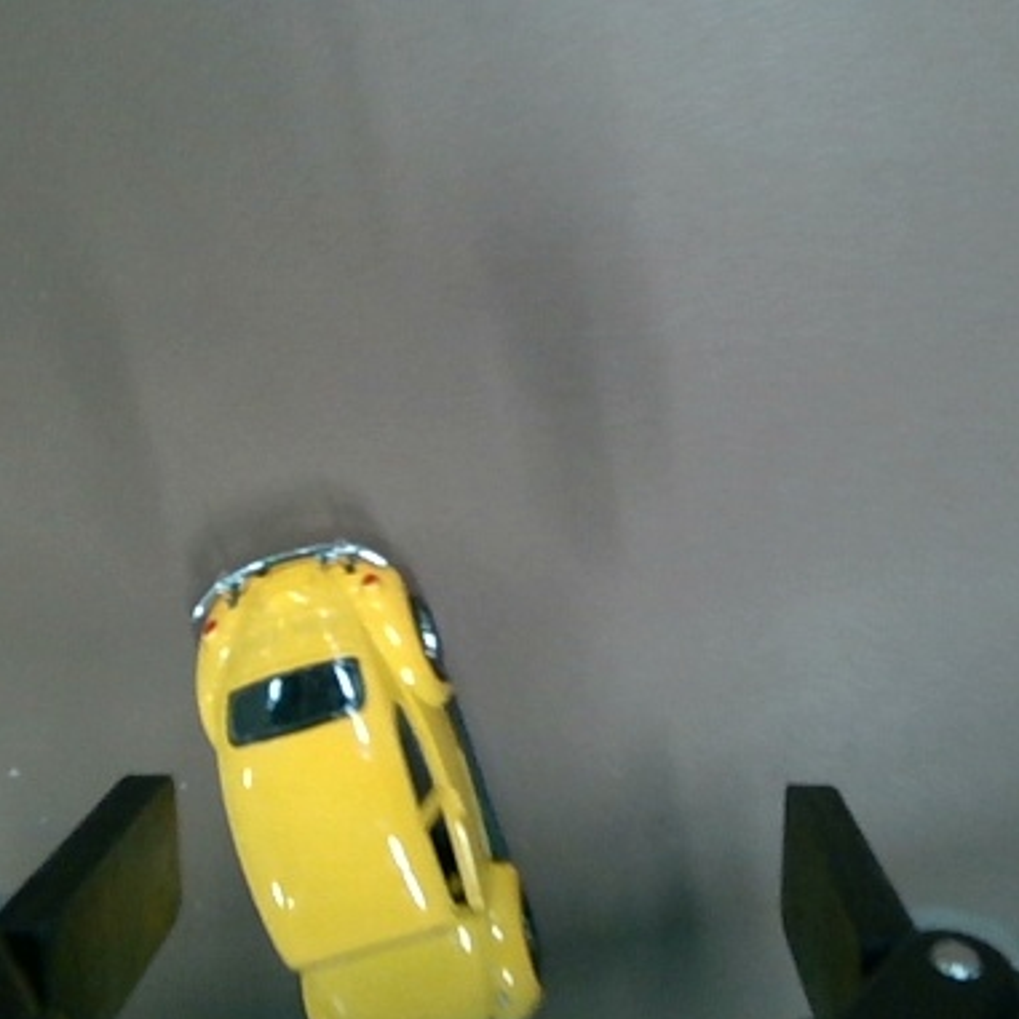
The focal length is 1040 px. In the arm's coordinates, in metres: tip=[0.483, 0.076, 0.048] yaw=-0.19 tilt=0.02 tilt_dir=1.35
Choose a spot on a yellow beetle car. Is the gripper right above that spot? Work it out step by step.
Yellow beetle car: at (359, 811)
Going straight down, the gripper lands at: (503, 687)
Gap right in the image ≈ -0.025 m
Gap up in the image ≈ -0.012 m
Image right, in the arm's axes = (cos(yaw), sin(yaw)) = (cos(-0.19), sin(-0.19)) = (0.982, -0.189)
Image up, in the arm's axes = (-sin(yaw), cos(yaw)) = (0.189, 0.982)
Move = gap right × image right + gap up × image up = -0.025 × (0.982, -0.189) + (-0.012) × (0.189, 0.982) = (-0.027, -0.007) m
Target = tip + move = (0.483, 0.076) + (-0.027, -0.007) = (0.456, 0.069) m
Distance to move = √((-0.027)² + (-0.007)²) = 0.028 m
Lined up (within 0.02 m)? 0.028 ≥ 0.02, so no
